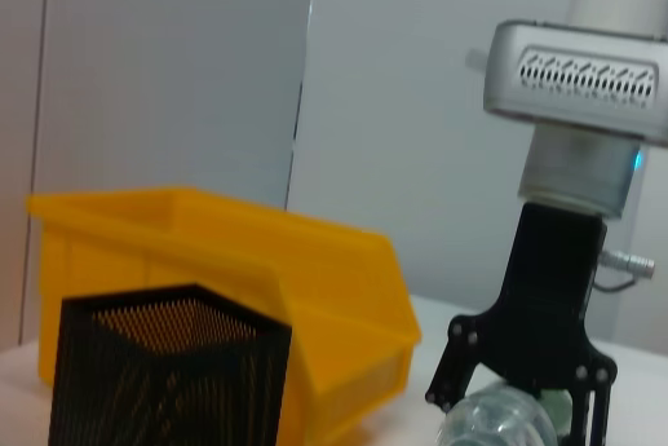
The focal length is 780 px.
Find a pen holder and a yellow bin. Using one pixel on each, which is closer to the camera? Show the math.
Pen holder: pixel (171, 374), depth ~ 29.4 cm
Yellow bin: pixel (323, 277), depth ~ 53.0 cm
Comparison: 29.4 < 53.0
Closer: pen holder
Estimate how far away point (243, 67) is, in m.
0.786
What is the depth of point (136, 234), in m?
0.441
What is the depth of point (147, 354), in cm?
28.9
